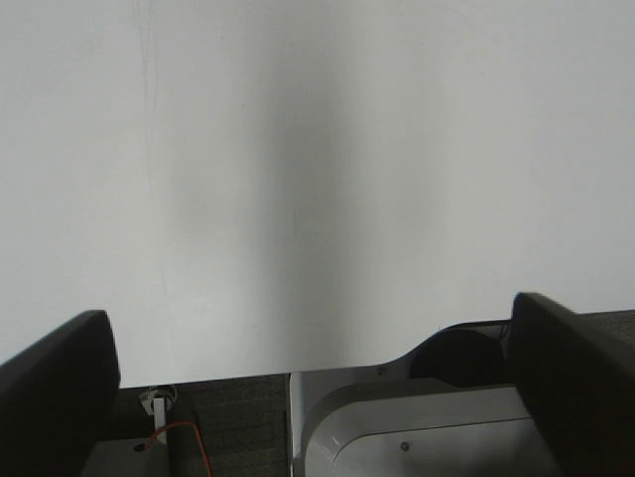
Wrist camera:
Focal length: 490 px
I'm checking: the spot at <296, 125> further than 16 centimeters from the camera? (Y/N)
Answer:
Y.
In three-dimensional space, how far apart are the spot at <296, 125> and the spot at <611, 257>, in cm? Answer in a sentence.
Answer:
In the real scene, the spot at <296, 125> and the spot at <611, 257> are separated by 23.2 centimeters, point to point.
What's the camera depth reading for the spot at <585, 155>, in cm? Answer in a sentence.
Answer:
Measured from the camera, the spot at <585, 155> is 32.3 centimeters away.
